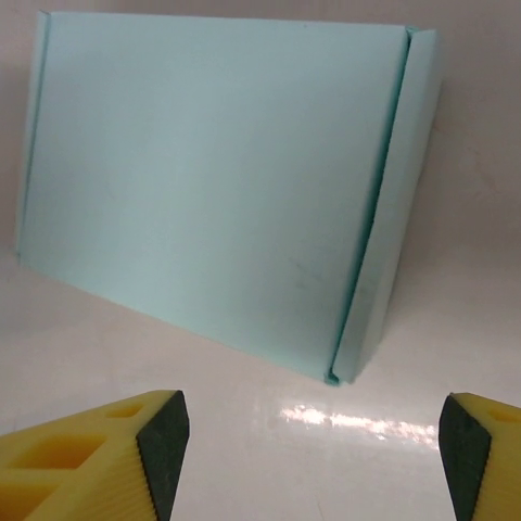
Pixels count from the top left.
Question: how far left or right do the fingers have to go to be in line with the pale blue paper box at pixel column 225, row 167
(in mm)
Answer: left 28

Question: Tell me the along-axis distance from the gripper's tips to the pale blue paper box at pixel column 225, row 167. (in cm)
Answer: 6.4

